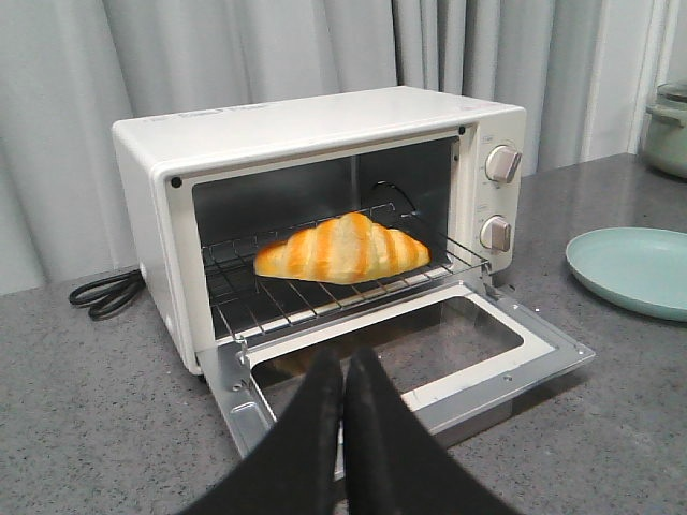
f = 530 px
Looking at the picture, what's the actual width of the bread? Use cm. Just the number.
6.0

Could you tell me how long the bread is in the real world? Use cm. Just the number.
13.8

Seen from the camera, which is farther off, the bread or the pale green plate?
pale green plate

how far is it the pale green plate at (633,267) to the bread at (349,249)
Use cm. Just the number.
37.5

